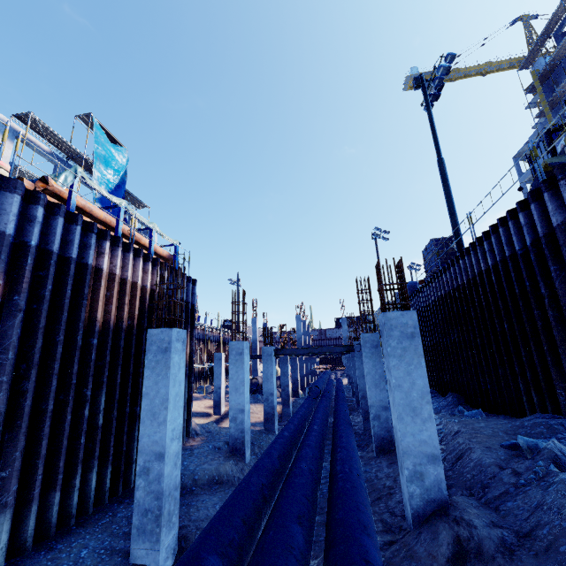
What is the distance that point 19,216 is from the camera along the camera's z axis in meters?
6.12

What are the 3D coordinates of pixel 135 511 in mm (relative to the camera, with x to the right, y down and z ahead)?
(-2787, 4326, 5355)

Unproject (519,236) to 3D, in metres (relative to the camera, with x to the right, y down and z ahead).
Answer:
(6.77, -1.33, 8.10)

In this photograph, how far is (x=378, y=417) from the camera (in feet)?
30.9

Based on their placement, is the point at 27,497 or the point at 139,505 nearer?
the point at 139,505

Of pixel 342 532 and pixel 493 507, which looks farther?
pixel 493 507

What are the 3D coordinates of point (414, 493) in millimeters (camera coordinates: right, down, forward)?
(2155, 3447, 4645)

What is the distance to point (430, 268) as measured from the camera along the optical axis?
58.2 feet

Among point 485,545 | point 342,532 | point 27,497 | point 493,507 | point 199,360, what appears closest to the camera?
point 342,532

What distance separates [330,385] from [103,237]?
19415 mm

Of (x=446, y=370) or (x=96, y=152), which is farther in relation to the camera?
(x=96, y=152)

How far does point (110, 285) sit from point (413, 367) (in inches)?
327

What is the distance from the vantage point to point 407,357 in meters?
5.18

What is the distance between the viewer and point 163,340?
6133 millimetres

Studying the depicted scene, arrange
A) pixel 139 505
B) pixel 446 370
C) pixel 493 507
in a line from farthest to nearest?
pixel 446 370, pixel 139 505, pixel 493 507

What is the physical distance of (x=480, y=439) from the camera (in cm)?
688

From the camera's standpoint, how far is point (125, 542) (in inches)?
227

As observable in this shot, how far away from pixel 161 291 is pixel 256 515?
467 cm

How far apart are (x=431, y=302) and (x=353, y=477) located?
13.0 meters

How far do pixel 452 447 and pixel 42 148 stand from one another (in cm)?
2868

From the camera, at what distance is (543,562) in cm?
330

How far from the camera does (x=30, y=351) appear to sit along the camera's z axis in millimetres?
6027

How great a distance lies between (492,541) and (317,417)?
659cm
